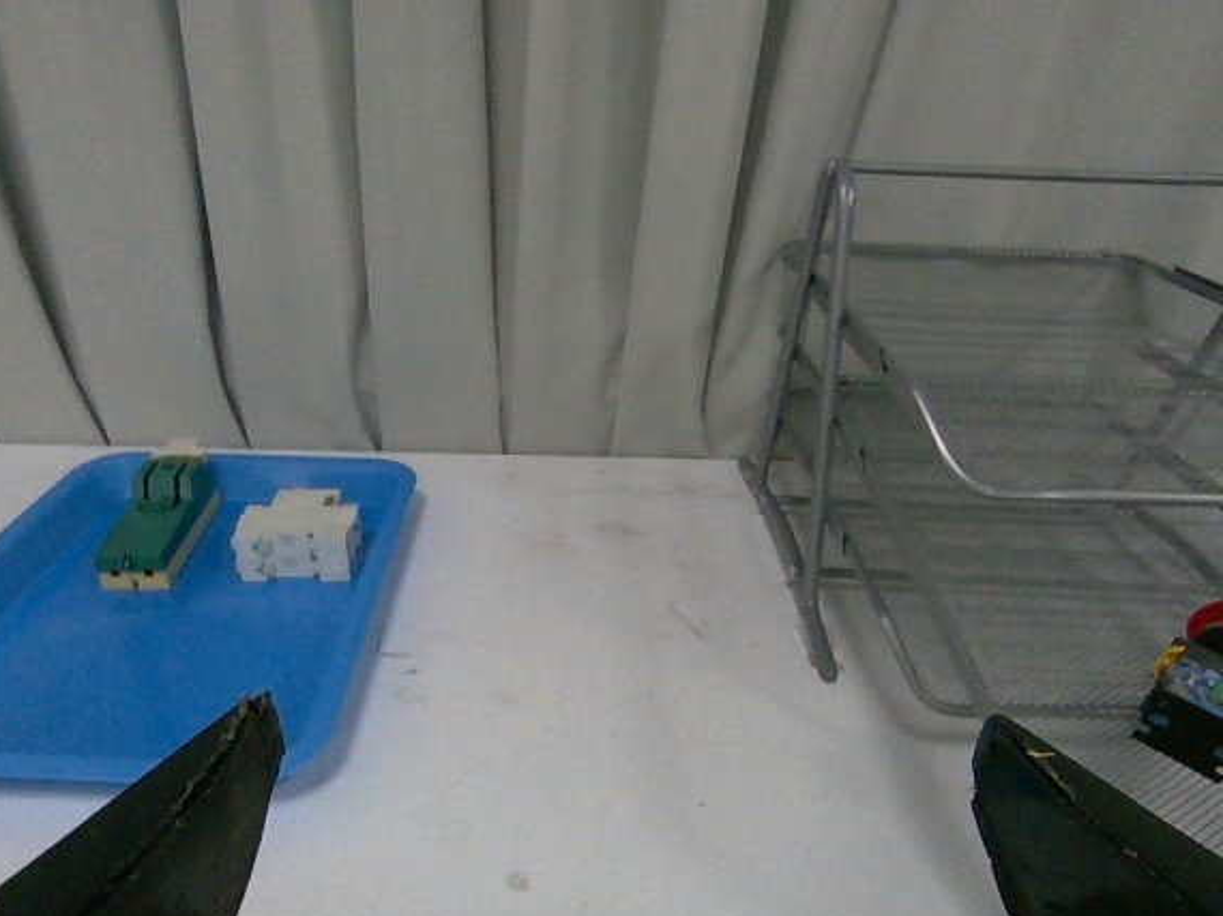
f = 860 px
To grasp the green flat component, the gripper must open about 57 millimetres.
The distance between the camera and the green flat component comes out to 589 millimetres.
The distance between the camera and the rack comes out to 521 millimetres.
